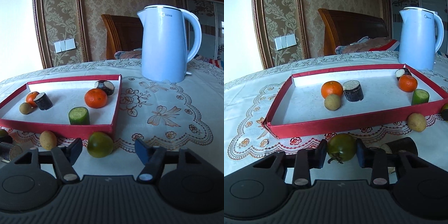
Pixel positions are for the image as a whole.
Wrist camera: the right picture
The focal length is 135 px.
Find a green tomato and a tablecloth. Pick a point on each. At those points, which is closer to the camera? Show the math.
Green tomato: pixel (342, 147), depth ≈ 13.6 cm
Tablecloth: pixel (226, 102), depth ≈ 32.2 cm
Depths: 13.6 < 32.2
Closer: green tomato
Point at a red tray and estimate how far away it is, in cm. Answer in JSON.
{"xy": [324, 128], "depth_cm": 18.2}
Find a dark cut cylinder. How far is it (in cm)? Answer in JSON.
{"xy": [403, 146], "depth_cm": 12.5}
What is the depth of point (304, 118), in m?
0.23
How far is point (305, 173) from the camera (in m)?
0.07
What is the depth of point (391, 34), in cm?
285.3
